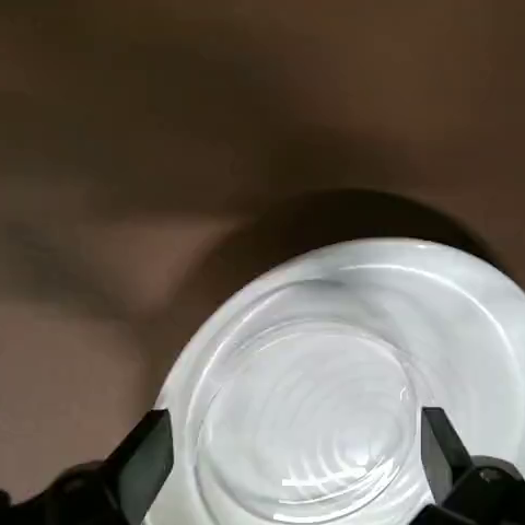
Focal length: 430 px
From the fingertips, how far forward (along the gripper axis) is the wide white plate near x=488, y=360? (Unit: centimeters) No need to be exact. Answer in a sentence.
It's 4 centimetres.
I need to point straight at the wide white plate near x=488, y=360. How much left/right, how much up/down? (Unit: centimeters) No need to be exact. Answer in a sentence.
Go 9 centimetres right and 1 centimetre up.
